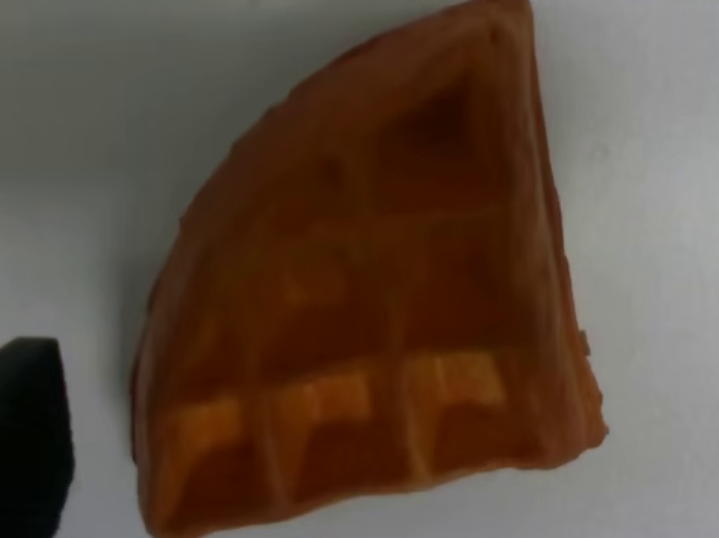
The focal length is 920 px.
At what distance from the camera does the waffle appear?
[A] 9.1 inches
[B] 3.5 inches
[C] 5.7 inches
[D] 14.5 inches

[C]

